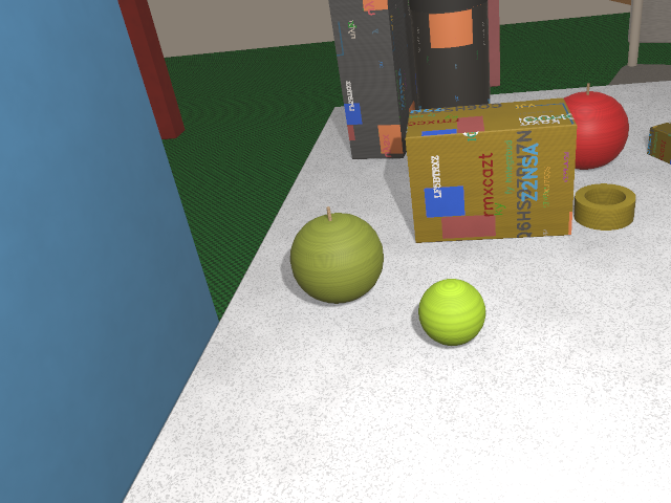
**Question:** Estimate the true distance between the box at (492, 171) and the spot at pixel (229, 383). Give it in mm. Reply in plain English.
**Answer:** The distance is about 247 millimeters.

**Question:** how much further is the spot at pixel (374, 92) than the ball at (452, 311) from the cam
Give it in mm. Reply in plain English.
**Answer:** The spot at pixel (374, 92) sits 269 millimeters further back.

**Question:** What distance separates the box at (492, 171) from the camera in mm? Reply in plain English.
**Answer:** Estimated at 466 millimeters.

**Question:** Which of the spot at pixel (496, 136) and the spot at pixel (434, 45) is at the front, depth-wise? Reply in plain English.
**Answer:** The spot at pixel (496, 136) is closer.

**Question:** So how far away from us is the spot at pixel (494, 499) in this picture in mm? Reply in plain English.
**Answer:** Depth: 294 millimeters.

